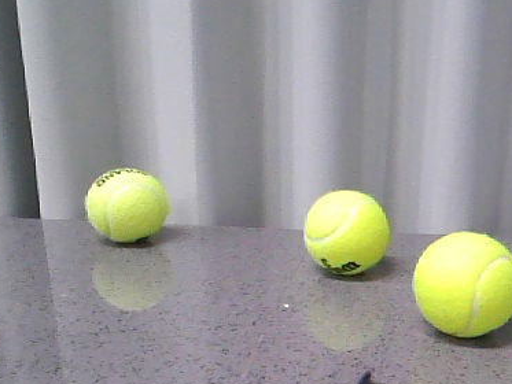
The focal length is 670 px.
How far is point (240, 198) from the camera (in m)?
0.691
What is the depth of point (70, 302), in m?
0.470
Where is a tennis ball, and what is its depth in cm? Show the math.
Position in the image: (467, 273)
Edge pixels: (443, 236), (491, 331)
Size in pixels = √((491 - 443)² + (331 - 236)²) = 106 px
True size ≈ 6.5 cm
Distance = focal length · true size / size in pixels = 670 · 6.5 / 106 = 41.1 cm
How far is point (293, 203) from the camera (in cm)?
68.2
